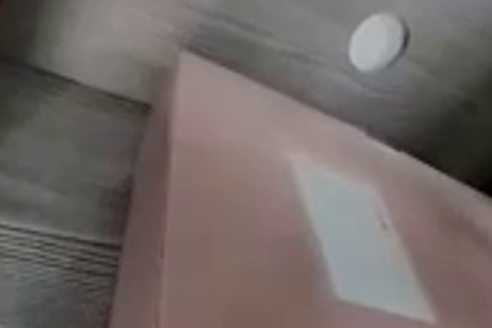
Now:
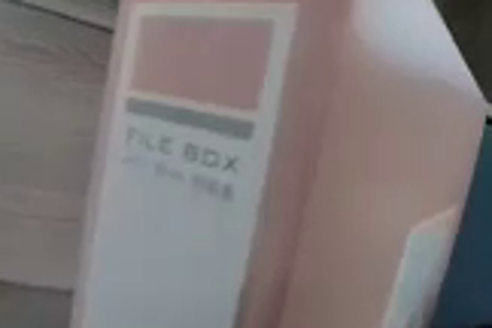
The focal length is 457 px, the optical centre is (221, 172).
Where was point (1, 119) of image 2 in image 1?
out of view
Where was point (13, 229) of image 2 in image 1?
[206, 36]
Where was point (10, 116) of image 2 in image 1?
out of view
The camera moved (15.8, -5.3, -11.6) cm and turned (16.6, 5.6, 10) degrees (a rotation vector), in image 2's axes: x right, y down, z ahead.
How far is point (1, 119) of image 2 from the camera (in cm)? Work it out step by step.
Same point in image 1: out of view, so can't triangulate
Depth ≈ 38.9 cm
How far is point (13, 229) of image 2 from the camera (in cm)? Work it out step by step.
Same point in image 1: (206, 36)
Lens distortion: too large to triangulate
Depth ≈ 43.0 cm
